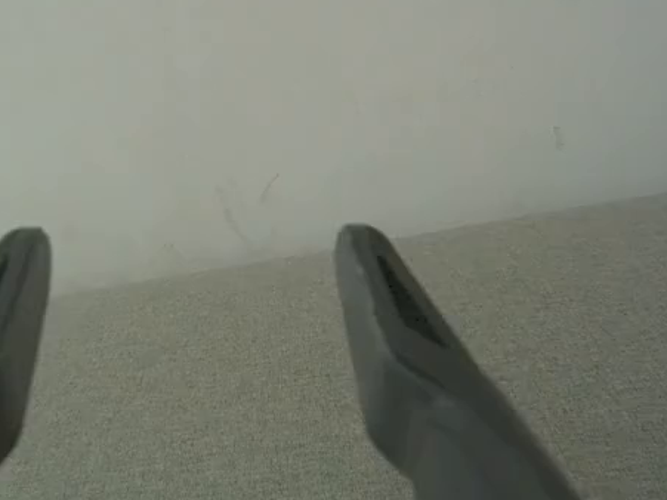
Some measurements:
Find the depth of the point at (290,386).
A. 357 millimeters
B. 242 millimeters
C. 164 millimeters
A
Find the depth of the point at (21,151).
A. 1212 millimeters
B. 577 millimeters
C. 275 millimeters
B
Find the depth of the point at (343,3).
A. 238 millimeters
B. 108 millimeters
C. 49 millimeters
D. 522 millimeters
D
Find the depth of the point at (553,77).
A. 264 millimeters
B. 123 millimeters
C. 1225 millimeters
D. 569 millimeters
D
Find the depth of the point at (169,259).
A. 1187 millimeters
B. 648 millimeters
B
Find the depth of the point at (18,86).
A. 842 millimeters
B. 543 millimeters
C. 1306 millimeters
B
